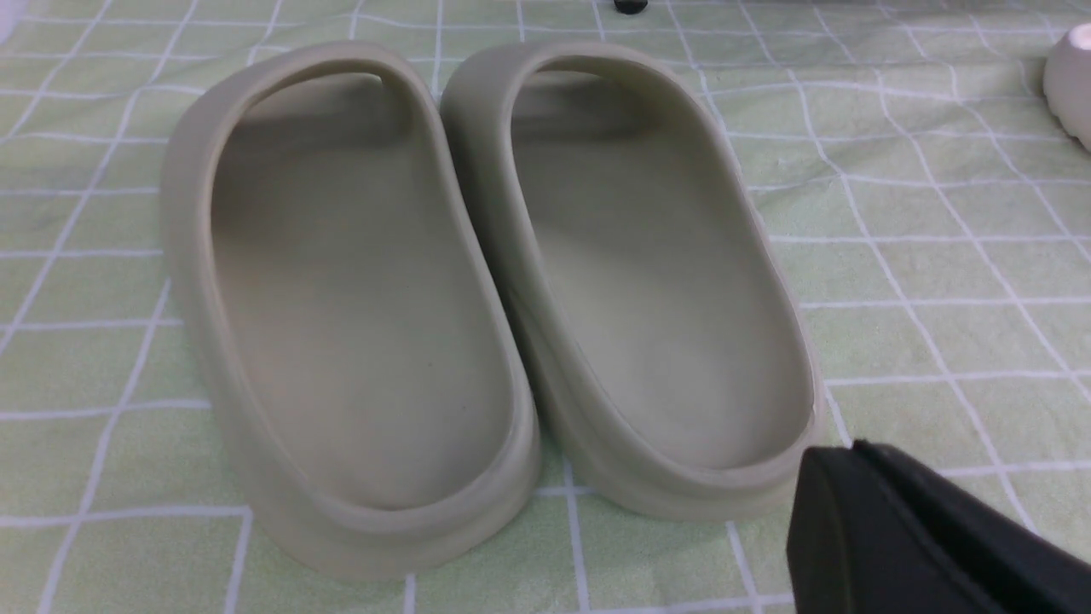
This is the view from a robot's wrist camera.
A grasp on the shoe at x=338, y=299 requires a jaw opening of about 9.2 cm.
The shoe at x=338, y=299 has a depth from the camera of 27.0 cm.
